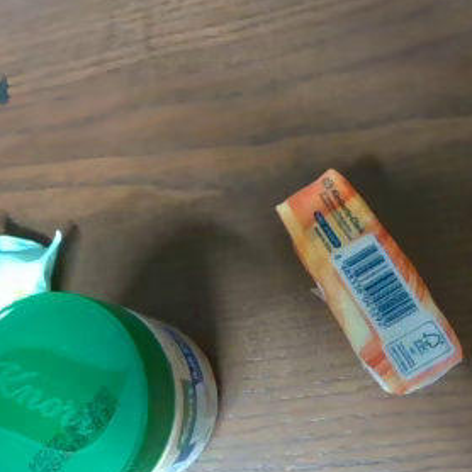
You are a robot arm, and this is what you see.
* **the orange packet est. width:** 2.8cm
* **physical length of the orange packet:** 7.4cm
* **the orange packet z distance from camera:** 17.3cm
